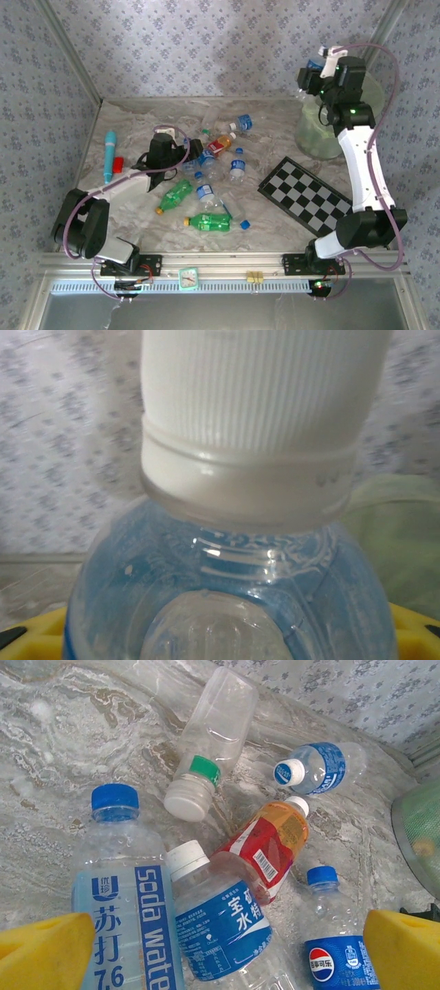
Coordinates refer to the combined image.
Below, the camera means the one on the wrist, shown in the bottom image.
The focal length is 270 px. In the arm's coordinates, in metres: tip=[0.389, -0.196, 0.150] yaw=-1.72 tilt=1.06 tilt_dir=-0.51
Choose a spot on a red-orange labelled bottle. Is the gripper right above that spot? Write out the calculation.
Red-orange labelled bottle: pixel (270, 842)
Spot straight below the gripper: (157, 944)
Gap right in the picture ≈ 0.084 m
Gap up in the picture ≈ 0.081 m
Picture right, in the arm's axes = (cos(yaw), sin(yaw)) = (cos(-1.72), sin(-1.72)) = (-0.149, -0.989)
Picture up, in the arm's axes = (-sin(yaw), cos(yaw)) = (0.989, -0.149)
Move = gap right × picture right + gap up × picture up = 0.084 × (-0.149, -0.989) + 0.081 × (0.989, -0.149) = (0.068, -0.095) m
Target = tip + move = (0.389, -0.196) + (0.068, -0.095) = (0.457, -0.291) m
Length of the move = √(0.068² + (-0.095)²) = 0.117 m
Lined up (within 0.02 m)? 0.117 ≥ 0.02, so no
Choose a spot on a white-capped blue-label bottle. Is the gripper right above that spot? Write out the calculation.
White-capped blue-label bottle: pixel (221, 925)
Spot straight below the gripper: (157, 944)
Gap right in the picture ≈ 0.039 m
Gap up in the picture ≈ 0.013 m
Picture right, in the arm's axes = (cos(yaw), sin(yaw)) = (cos(-1.72), sin(-1.72)) = (-0.149, -0.989)
Picture up, in the arm's axes = (-sin(yaw), cos(yaw)) = (0.989, -0.149)
Move = gap right × picture right + gap up × picture up = 0.039 × (-0.149, -0.989) + 0.013 × (0.989, -0.149) = (0.007, -0.041) m
Target = tip + move = (0.389, -0.196) + (0.007, -0.041) = (0.396, -0.237) m
Length of the move = √(0.007² + (-0.041)²) = 0.042 m
Lined up (within 0.02 m)? 0.042 ≥ 0.02, so no
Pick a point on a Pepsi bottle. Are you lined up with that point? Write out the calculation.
Pepsi bottle: pixel (338, 952)
Spot straight below the gripper: (157, 944)
Gap right in the picture ≈ 0.161 m
Gap up in the picture ≈ 0.002 m
Picture right, in the arm's axes = (cos(yaw), sin(yaw)) = (cos(-1.72), sin(-1.72)) = (-0.149, -0.989)
Picture up, in the arm's axes = (-sin(yaw), cos(yaw)) = (0.989, -0.149)
Move = gap right × picture right + gap up × picture up = 0.161 × (-0.149, -0.989) + 0.002 × (0.989, -0.149) = (-0.022, -0.160) m
Target = tip + move = (0.389, -0.196) + (-0.022, -0.160) = (0.367, -0.356) m
Length of the move = √((-0.022)² + (-0.160)²) = 0.162 m
Lined up (within 0.02 m)? 0.162 ≥ 0.02, so no
